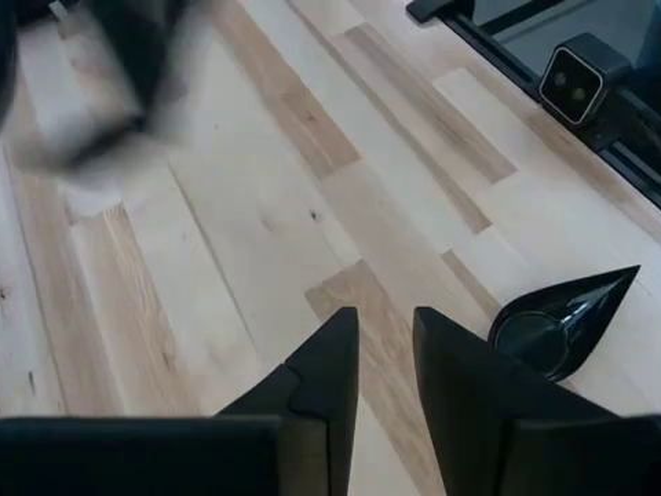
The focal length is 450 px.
How far is pixel (256, 31) from where the picture was taken? No need to be exact. Don't use digits. Answer: forty-four centimetres
How far is pixel (570, 284) from where the picture was taken? No need to be exact. Don't use digits. Answer: twenty-six centimetres
How far is pixel (101, 346) from where the picture was taken? No need to be exact. Don't use digits. Answer: thirty centimetres
How far is pixel (227, 163) from where the picture was taken? No need to be exact. Don't use digits. Answer: thirty-six centimetres
